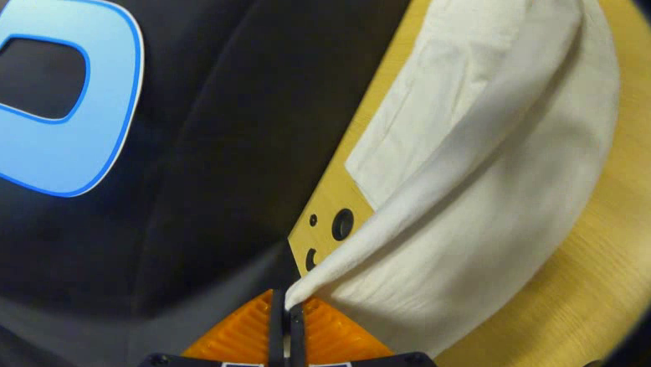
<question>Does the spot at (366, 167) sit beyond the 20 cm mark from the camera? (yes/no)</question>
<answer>yes</answer>
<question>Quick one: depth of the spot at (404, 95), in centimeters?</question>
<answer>Looks like 33.5 cm.</answer>
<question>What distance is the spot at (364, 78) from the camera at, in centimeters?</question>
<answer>About 40.6 cm from the camera.</answer>
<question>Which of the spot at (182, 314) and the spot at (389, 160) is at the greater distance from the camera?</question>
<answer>The spot at (182, 314) is further.</answer>
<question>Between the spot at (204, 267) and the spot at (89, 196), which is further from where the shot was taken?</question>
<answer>That would be the spot at (204, 267).</answer>
